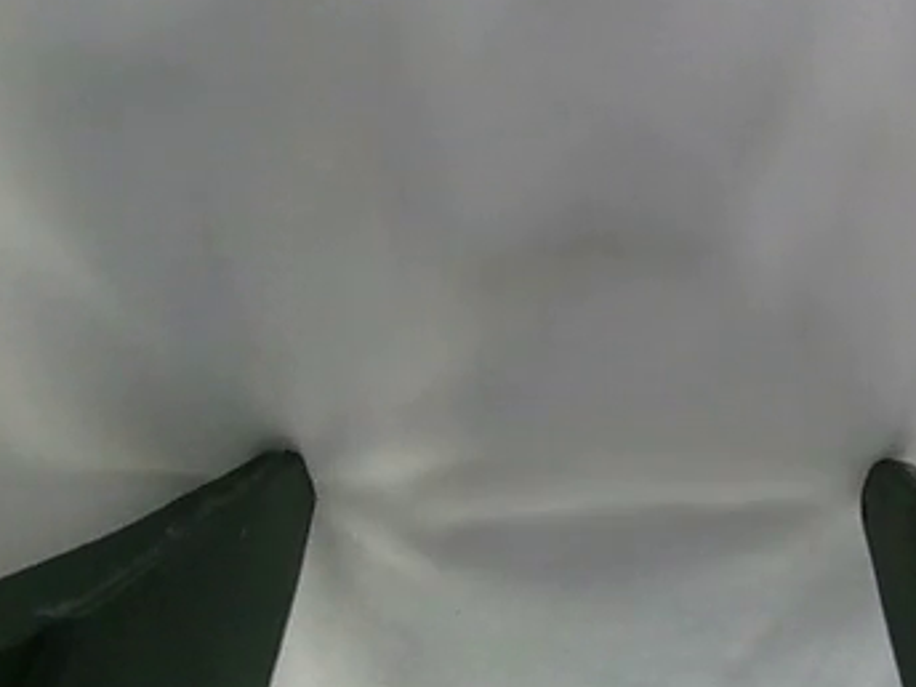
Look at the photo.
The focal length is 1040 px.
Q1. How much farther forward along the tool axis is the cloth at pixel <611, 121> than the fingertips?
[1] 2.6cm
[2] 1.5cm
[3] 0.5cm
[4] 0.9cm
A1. [1] 2.6cm

